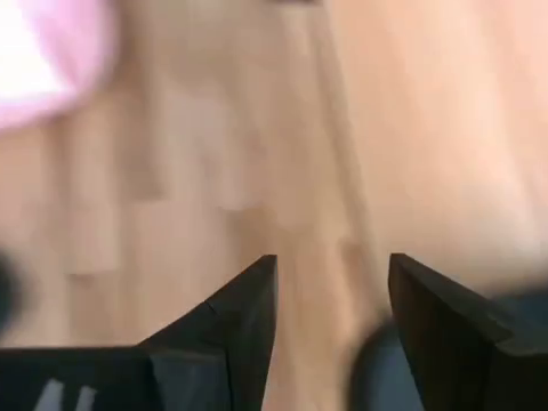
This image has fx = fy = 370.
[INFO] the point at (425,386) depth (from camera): 8.2cm.
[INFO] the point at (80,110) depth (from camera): 32.5cm.
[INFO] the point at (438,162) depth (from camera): 34.0cm.
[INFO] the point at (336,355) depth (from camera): 30.1cm.
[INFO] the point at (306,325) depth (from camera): 30.3cm.
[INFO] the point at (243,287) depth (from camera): 8.3cm.
